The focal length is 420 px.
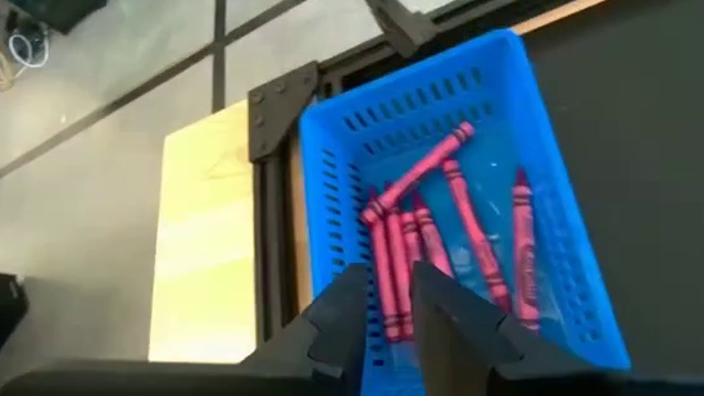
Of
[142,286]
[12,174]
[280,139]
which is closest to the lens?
[280,139]

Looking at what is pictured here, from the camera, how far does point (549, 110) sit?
227mm

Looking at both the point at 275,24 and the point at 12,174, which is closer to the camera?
the point at 275,24

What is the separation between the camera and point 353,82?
0.917 feet

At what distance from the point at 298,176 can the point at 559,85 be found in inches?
6.46

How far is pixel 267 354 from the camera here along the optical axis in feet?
0.200

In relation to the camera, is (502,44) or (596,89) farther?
(596,89)

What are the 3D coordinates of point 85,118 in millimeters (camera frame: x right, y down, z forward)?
(-1381, -411, 2088)

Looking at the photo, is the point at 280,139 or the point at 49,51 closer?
the point at 280,139

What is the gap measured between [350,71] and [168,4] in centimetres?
217.7

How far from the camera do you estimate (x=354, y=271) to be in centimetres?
9.7

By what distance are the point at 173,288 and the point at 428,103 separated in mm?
235

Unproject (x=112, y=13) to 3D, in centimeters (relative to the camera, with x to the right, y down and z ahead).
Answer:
(-136.1, -104.6, 231.0)

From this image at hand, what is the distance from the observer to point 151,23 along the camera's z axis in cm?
206.4

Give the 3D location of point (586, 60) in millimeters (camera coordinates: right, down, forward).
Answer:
(124, -73, 226)

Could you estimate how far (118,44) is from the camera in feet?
7.110

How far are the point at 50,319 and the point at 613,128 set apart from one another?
2.141 m

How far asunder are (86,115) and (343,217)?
2.351 meters

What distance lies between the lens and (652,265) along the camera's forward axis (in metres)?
0.185

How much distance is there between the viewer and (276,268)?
257 millimetres

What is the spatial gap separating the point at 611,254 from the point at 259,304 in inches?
7.54

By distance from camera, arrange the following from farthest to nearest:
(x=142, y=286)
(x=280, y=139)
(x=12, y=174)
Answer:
1. (x=12, y=174)
2. (x=142, y=286)
3. (x=280, y=139)

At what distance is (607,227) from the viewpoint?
19.8cm
